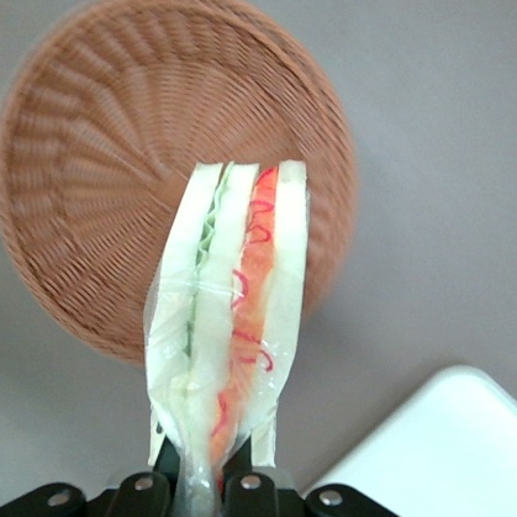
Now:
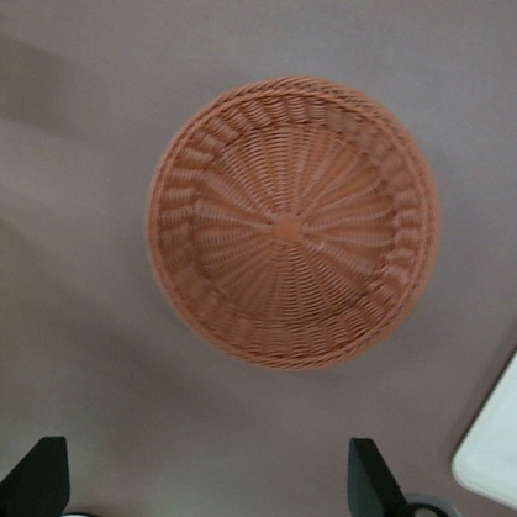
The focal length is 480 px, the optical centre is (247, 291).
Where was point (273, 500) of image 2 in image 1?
hidden
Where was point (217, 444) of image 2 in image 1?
[20, 419]
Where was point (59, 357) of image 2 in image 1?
out of view
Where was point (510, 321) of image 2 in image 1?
[391, 386]
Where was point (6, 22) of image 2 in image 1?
out of view
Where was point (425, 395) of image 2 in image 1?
hidden
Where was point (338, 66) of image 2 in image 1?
[299, 18]
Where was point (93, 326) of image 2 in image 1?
out of view
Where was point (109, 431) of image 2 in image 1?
out of view
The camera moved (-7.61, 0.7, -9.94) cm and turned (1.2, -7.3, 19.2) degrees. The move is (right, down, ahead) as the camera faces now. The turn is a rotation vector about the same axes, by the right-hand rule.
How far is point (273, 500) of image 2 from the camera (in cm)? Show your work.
Same point in image 1: hidden, so can't triangulate
Depth by eye ~ 62.3 cm
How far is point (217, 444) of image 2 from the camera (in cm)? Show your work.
Same point in image 1: (20, 419)
Lens distortion: small
Corrected for the turn = (20, 419) rotated by (-1.2, 7.3, -19.2) degrees = (142, 479)
Parallax in x = 142 - 217 = -75 px
Pixels from centre = 142 - 247 = -105 px
Depth = (focal length * move right - pixels from centre * move ahead) / parallax = (480 * (-7.61) - (-105) * (-9.94)) / (-75) = (-3652.8 - 1043.7) / (-75) = -4696.5 / (-75) = 62.6 cm
